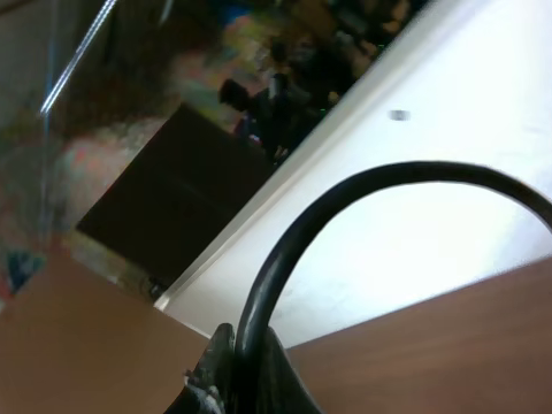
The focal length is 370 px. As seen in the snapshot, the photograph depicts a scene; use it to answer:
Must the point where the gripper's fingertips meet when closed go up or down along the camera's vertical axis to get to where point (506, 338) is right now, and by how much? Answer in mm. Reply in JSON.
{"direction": "down", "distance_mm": 159}

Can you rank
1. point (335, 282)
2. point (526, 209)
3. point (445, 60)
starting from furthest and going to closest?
point (335, 282) > point (526, 209) > point (445, 60)

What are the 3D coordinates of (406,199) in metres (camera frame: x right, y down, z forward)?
(0.207, -0.012, 0.610)

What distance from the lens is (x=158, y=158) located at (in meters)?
1.340

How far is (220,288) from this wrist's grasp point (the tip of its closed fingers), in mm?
945

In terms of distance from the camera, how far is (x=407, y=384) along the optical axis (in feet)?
2.190

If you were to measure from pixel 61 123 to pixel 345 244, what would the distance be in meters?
2.098

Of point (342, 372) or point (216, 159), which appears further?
point (216, 159)

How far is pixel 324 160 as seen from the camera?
606 millimetres

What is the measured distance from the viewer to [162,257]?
50.02 inches

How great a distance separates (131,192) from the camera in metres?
1.296

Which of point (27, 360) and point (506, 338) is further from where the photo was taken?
point (27, 360)

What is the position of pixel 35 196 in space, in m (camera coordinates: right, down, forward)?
(-1.507, -0.068, 2.226)

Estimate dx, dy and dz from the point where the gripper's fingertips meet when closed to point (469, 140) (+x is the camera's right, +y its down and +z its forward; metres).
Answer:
(0.263, -0.123, 0.417)

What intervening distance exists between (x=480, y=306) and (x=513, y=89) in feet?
1.193

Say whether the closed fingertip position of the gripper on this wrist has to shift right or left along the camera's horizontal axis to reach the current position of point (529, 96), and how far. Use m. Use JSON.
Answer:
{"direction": "right", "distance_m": 0.301}

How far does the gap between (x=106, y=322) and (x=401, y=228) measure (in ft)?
3.138

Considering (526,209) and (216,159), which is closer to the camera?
(526,209)

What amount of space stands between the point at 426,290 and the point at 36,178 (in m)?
2.322

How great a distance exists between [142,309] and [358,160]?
95.5 centimetres

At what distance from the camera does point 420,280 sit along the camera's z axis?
0.733 metres

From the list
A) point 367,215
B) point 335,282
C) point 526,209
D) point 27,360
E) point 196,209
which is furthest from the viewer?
point 196,209

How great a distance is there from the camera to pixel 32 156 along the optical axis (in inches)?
84.58

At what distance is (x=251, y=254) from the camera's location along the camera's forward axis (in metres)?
0.853

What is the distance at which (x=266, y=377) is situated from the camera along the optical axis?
0.066 meters

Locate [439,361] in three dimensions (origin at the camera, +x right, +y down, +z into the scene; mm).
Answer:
(274, 260, 643)

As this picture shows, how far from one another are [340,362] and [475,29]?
2.336 feet
